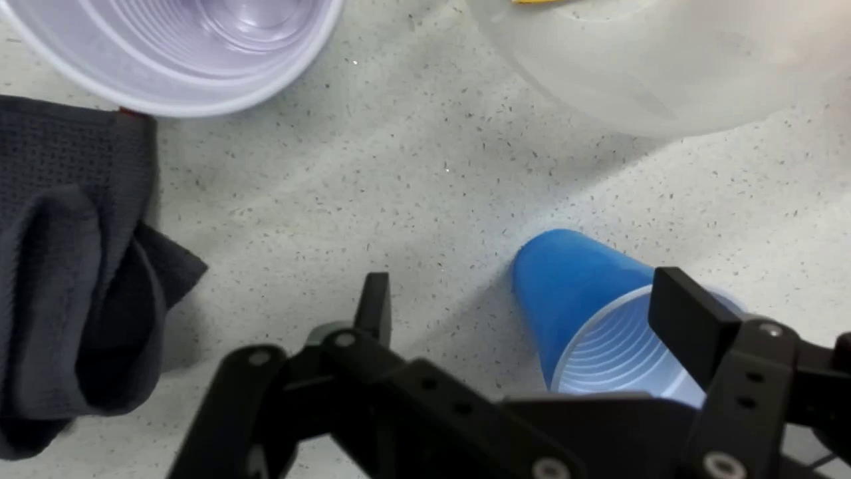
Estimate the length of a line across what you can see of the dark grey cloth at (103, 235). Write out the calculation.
True span ≈ 14.7 cm
Edges: (103, 112), (103, 414)
Apparent span = 414 − 112 = 302 px
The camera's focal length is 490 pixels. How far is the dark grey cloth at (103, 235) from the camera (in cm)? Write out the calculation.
Depth = focal length × true span ÷ apparent span = 490 × 14.7 ÷ 302 = 23.9 cm
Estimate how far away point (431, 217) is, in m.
0.286
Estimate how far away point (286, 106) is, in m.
0.254
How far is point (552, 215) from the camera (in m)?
0.295
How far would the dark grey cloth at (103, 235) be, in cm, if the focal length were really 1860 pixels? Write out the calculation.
Depth = focal length × true span ÷ apparent span = 1860 × 14.7 ÷ 302 = 90.5 cm
